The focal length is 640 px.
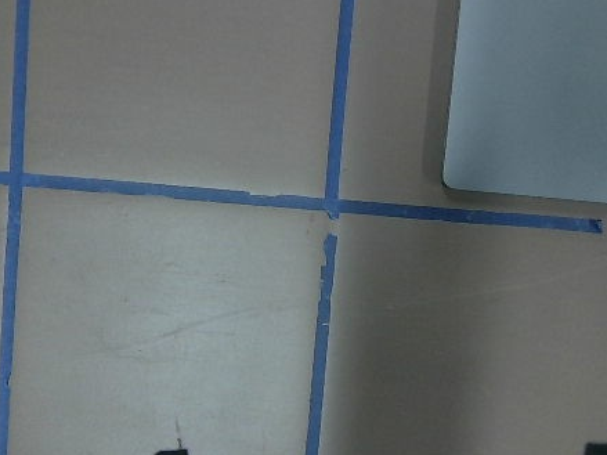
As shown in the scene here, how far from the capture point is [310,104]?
0.479 meters

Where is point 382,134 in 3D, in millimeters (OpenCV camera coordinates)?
(59, -70, 477)

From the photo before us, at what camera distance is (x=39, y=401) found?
1.664 feet

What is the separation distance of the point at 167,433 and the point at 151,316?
0.093 metres

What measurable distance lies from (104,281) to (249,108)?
17.2 cm

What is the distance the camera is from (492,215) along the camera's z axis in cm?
47.8

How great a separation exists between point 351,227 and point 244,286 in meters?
0.094

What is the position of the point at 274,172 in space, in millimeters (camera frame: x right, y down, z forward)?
(-22, -42, 484)

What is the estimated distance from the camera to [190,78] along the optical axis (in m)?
0.482

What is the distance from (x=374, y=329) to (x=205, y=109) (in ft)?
0.689

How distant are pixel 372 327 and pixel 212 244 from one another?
13.8cm

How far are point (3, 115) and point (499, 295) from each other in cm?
39.9

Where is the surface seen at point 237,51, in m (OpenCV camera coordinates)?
(-0.049, -0.131, 0.479)

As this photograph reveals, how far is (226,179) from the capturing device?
487mm

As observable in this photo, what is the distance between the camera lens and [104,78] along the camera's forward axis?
48.6cm

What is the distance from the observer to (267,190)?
0.485m

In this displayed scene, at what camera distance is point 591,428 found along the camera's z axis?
486mm

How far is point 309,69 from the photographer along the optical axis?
1.565 feet
